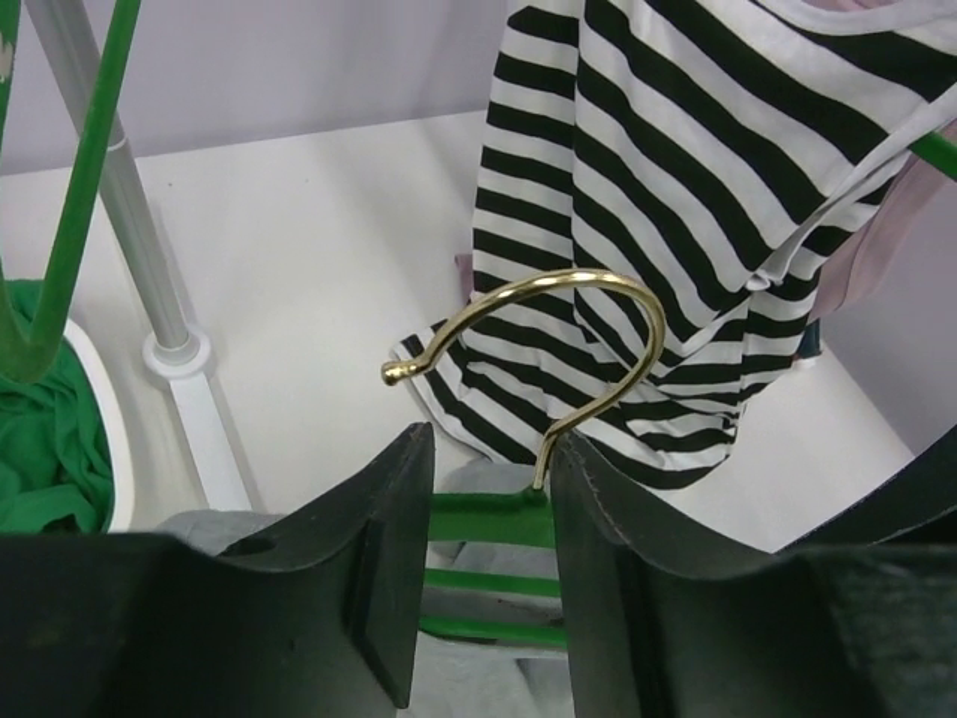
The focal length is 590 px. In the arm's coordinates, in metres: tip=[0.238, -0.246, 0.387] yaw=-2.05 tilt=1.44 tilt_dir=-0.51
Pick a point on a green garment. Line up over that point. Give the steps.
Green garment: at (54, 455)
Where the gripper would land: (376, 633)
Offset right in the image ≈ -0.244 m
Offset up in the image ≈ 0.100 m
Image right, in the arm's axes = (cos(yaw), sin(yaw)) = (cos(-2.05), sin(-2.05)) = (-0.461, -0.887)
Image up, in the arm's axes = (-sin(yaw), cos(yaw)) = (0.887, -0.461)
Move = offset right * image right + offset up * image up = -0.244 * (-0.461, -0.887) + 0.100 * (0.887, -0.461) = (0.201, 0.170) m
New position = tip + move = (0.238, -0.246) + (0.201, 0.170) = (0.439, -0.076) m
Length of the move = sqrt(0.201^2 + 0.170^2) = 0.263 m
Lined up before moving (within 0.02 m)? 0.263 >= 0.02, so no
